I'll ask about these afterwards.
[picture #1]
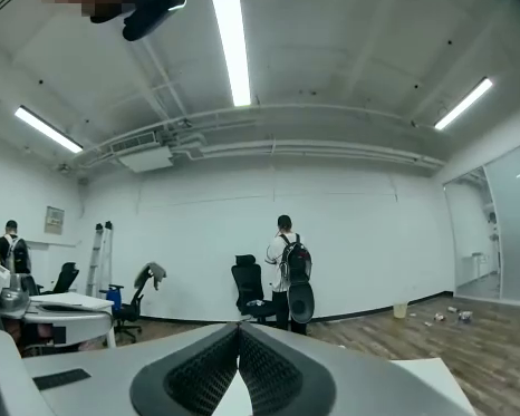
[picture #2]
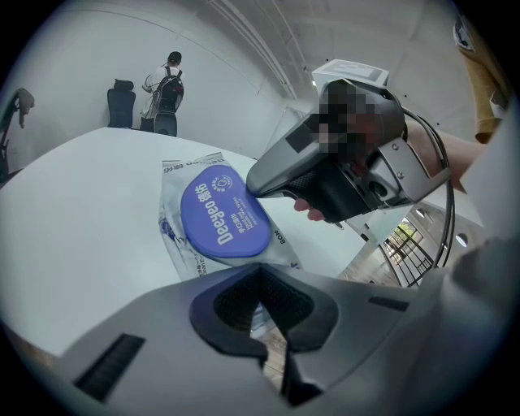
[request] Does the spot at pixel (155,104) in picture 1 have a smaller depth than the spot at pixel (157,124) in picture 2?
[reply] no
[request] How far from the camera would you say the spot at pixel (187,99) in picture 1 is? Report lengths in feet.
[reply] 7.6
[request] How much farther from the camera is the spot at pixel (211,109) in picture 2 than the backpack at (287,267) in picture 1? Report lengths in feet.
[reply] 1.0
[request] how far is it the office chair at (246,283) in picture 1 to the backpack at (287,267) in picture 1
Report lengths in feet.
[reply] 2.4
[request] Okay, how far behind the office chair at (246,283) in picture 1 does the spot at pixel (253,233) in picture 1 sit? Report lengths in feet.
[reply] 1.3
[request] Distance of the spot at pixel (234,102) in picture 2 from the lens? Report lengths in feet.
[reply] 7.7
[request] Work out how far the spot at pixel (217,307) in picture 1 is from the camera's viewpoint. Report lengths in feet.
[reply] 7.3
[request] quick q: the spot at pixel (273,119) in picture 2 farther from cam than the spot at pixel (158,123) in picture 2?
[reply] yes
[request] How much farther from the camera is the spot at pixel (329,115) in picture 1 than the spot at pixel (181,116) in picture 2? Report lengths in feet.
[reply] 3.0
